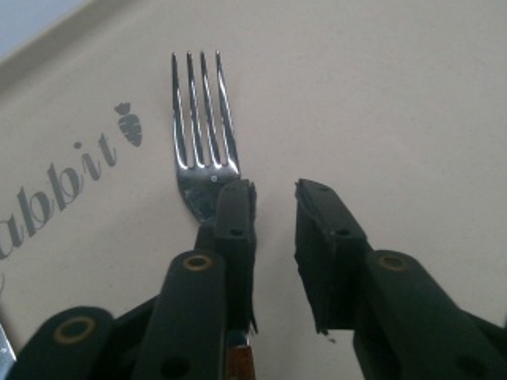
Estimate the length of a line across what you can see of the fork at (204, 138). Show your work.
Actual size ≈ 2.4 cm
Opposite edges: (174, 142), (232, 135)
Size in pixels = sqrt((232 - 174)^2 + (142 - 135)^2) = 58 px
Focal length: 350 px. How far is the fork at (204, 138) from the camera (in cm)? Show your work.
Distance = focal length * actual size / size in pixels = 350 * 2.4 / 58 = 14.5 cm
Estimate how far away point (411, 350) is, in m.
0.051
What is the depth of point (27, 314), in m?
0.115
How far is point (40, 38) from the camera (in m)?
0.136
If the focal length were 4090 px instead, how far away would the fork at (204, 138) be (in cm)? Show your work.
Distance = focal length * actual size / size in pixels = 4090 * 2.4 / 58 = 169.2 cm
